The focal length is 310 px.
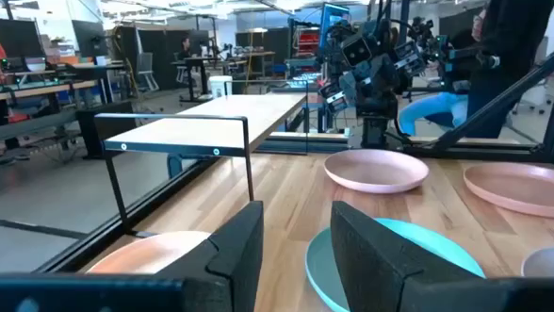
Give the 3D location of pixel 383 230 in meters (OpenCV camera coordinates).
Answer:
(0.028, 0.020, 0.081)

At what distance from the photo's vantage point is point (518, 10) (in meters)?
1.44

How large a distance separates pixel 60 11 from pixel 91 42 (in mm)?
827

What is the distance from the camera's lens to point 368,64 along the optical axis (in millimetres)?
565

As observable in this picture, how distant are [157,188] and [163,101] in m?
4.76

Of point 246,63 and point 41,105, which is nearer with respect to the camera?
point 41,105

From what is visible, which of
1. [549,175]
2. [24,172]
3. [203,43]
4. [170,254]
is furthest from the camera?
[203,43]

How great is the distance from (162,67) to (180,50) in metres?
0.41

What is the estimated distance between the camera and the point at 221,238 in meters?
0.07

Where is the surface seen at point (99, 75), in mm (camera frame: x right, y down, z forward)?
(-2139, -964, 3639)

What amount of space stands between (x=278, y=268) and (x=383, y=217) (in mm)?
196

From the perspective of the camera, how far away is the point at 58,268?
0.35 m

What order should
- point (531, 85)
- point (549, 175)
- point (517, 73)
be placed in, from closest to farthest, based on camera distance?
point (549, 175), point (531, 85), point (517, 73)

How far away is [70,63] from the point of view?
3.61m

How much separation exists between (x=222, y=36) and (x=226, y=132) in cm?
500.2

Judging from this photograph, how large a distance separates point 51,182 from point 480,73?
3.60 meters

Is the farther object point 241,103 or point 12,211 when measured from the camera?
point 12,211

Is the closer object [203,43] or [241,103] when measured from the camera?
[241,103]

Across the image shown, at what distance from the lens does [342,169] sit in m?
0.66

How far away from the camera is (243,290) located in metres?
0.07

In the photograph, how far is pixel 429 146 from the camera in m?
0.71

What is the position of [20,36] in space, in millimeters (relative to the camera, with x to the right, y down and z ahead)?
(-2837, -1322, 3327)

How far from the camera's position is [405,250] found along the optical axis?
6.9cm
